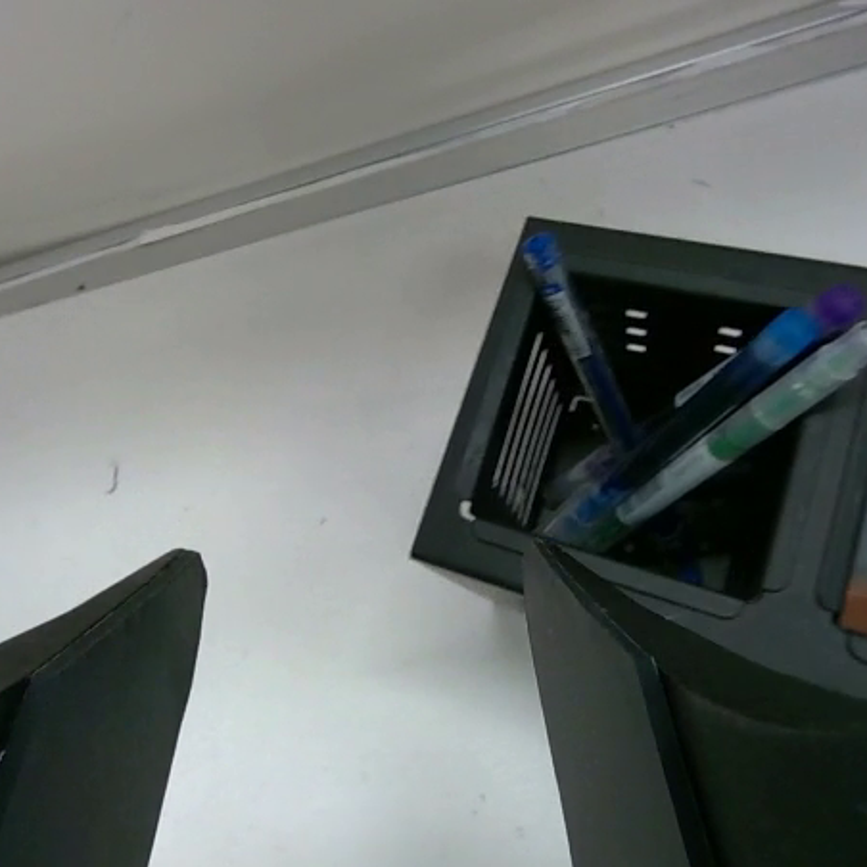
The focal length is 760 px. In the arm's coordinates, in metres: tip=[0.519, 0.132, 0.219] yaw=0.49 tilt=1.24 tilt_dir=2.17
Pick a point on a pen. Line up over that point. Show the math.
Pen: at (541, 254)
Spot straight below the gripper: (516, 657)
Gap right in the picture ≈ 0.037 m
Gap up in the picture ≈ 0.089 m
Picture right, in the arm's axes = (cos(yaw), sin(yaw)) = (cos(0.49), sin(0.49)) = (0.882, 0.471)
Picture up, in the arm's axes = (-sin(yaw), cos(yaw)) = (-0.471, 0.882)
Move = gap right * picture right + gap up * picture up = 0.037 * (0.882, 0.471) + 0.089 * (-0.471, 0.882) = (-0.009, 0.096) m
Goal = tip + move = (0.519, 0.132) + (-0.009, 0.096) = (0.510, 0.228) m
Distance to move = sqrt((-0.009)^2 + 0.096^2) = 0.096 m
Lined up before moving (within 0.02 m)? 0.096 >= 0.02, so no
